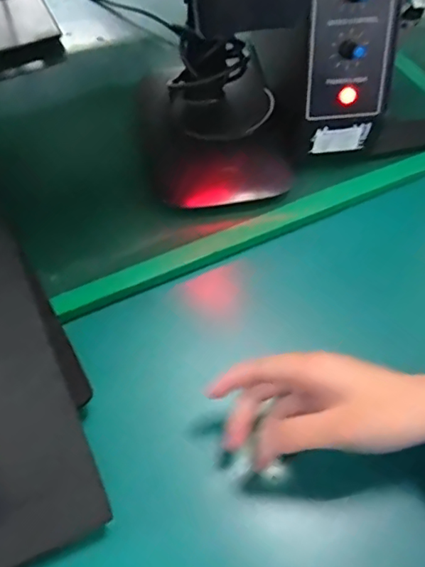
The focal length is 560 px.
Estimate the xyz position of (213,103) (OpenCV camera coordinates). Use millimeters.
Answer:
(1, -167, 507)

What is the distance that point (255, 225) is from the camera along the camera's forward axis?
0.461m

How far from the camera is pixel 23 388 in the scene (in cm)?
33.3

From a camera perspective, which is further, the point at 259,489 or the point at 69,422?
the point at 259,489

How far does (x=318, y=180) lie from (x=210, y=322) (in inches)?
10.50

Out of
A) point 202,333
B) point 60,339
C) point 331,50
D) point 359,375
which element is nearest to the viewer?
point 359,375

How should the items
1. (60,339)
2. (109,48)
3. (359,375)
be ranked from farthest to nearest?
(109,48), (60,339), (359,375)

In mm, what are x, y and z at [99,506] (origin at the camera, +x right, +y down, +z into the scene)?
(-67, 131, 332)

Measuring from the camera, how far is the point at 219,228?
18.19 inches

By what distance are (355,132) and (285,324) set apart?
0.271 m

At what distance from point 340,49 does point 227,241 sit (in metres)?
0.172

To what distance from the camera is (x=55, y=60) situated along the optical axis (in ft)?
1.916

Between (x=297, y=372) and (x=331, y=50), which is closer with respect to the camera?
(x=297, y=372)

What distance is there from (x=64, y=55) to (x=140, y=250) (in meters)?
0.277

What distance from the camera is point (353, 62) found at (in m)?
0.427

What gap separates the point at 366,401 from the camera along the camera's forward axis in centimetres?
31.2

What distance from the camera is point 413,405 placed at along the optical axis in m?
0.317

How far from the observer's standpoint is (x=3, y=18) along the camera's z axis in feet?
2.009

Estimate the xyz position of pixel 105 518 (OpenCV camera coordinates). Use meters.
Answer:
(-0.063, 0.138, 0.332)

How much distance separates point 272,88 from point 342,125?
3.77 inches

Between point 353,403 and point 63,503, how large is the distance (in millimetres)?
176

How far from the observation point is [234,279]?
656mm

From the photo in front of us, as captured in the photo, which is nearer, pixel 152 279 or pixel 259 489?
pixel 259 489
